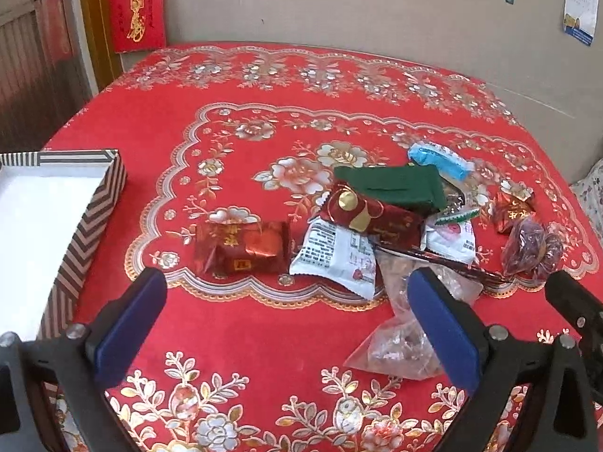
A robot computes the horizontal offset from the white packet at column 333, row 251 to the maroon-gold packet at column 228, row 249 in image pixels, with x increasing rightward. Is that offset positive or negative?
negative
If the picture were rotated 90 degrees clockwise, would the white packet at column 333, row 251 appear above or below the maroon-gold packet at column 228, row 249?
below
